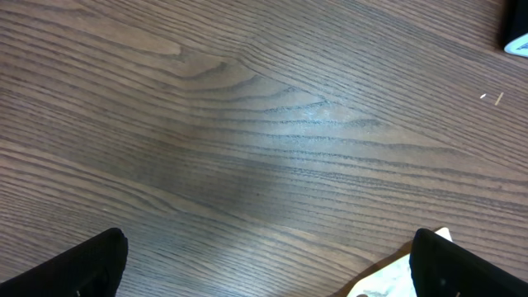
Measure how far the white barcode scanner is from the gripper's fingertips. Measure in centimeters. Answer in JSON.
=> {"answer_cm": 29.5}
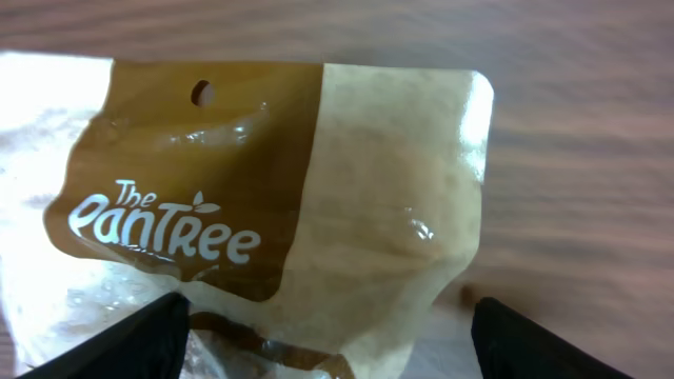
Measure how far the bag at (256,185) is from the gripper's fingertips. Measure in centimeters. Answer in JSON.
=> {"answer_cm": 4.5}
